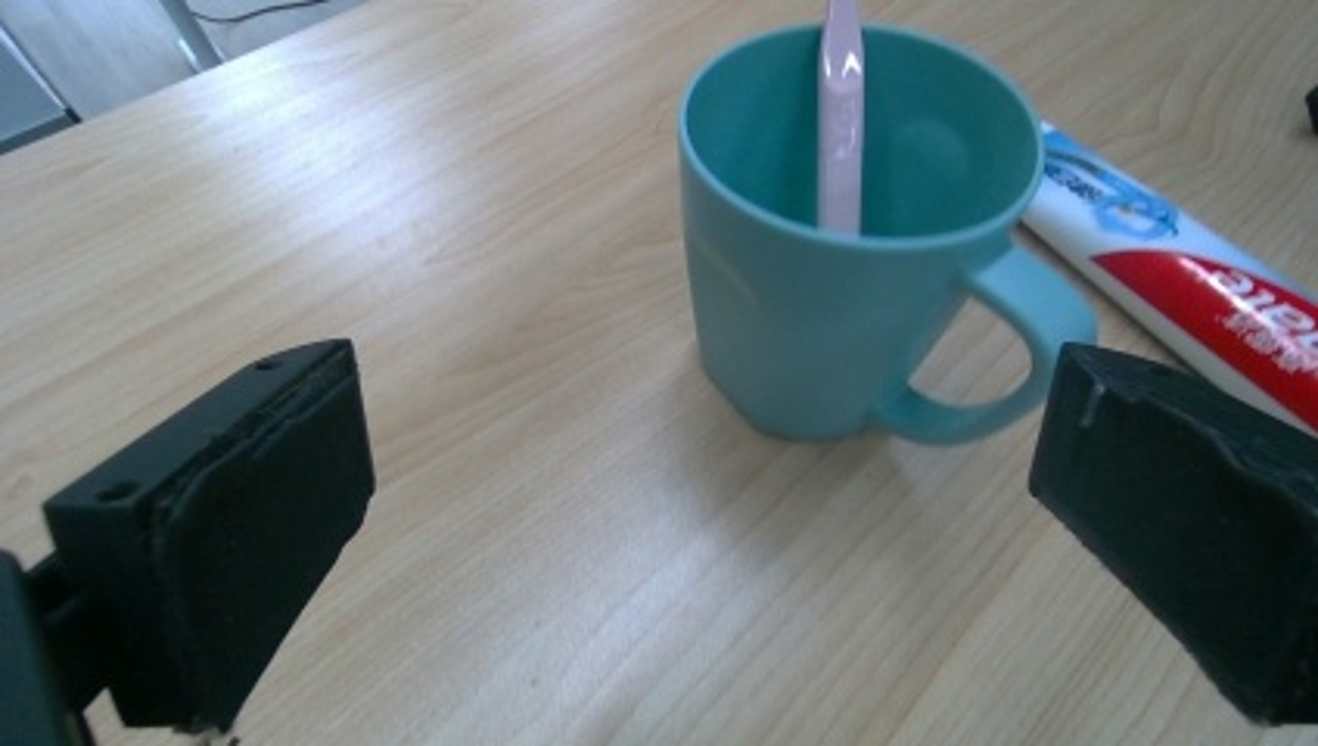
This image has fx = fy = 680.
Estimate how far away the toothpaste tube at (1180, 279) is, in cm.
23.4
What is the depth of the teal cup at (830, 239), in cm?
16.0
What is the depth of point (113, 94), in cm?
137.6
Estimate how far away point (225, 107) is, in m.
0.34
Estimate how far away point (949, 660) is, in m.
0.19
